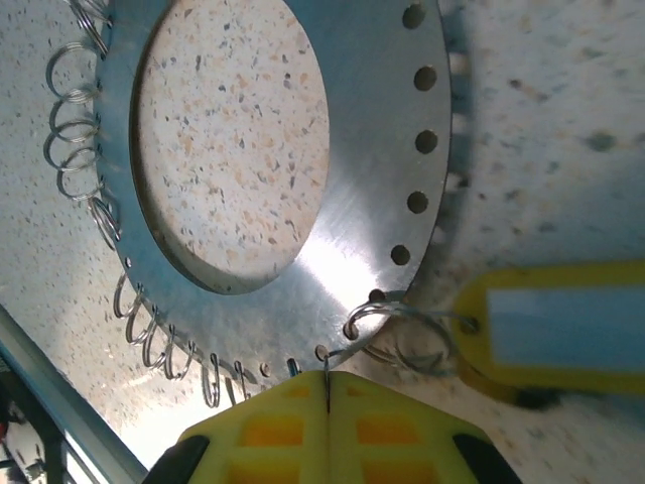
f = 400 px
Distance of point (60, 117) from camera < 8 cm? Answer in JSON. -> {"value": false}
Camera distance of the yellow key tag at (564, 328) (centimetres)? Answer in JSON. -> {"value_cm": 6.9}
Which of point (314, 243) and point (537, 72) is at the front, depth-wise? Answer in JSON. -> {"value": "point (537, 72)"}
